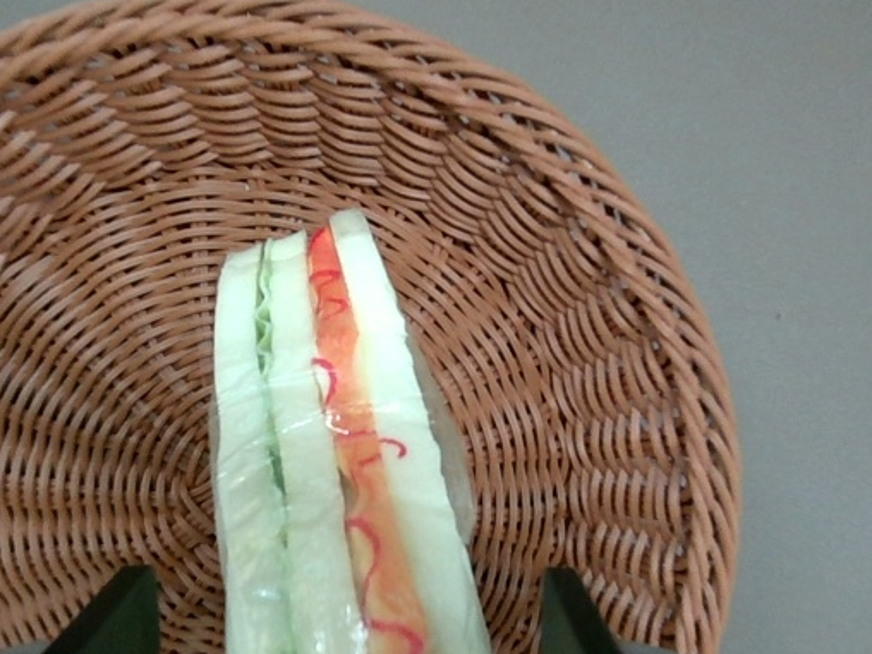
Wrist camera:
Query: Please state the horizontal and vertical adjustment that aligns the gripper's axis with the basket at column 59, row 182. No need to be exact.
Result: Left by 95 mm, up by 101 mm
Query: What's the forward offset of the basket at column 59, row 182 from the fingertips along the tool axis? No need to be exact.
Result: Around 61 mm
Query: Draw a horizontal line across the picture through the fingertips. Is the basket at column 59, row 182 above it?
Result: Yes
